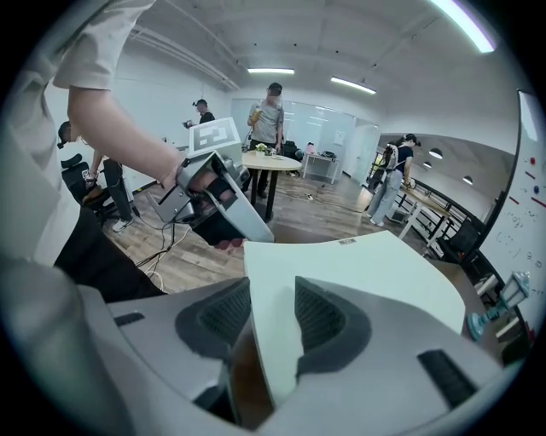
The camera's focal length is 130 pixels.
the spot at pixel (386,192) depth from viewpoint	1.68 m
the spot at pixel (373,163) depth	3.80 m
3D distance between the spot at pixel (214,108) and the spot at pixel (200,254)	4.34 m
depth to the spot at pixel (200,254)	1.07 m
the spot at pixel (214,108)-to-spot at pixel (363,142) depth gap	0.60 m
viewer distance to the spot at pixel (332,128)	3.45 m
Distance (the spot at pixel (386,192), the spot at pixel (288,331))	2.48 m
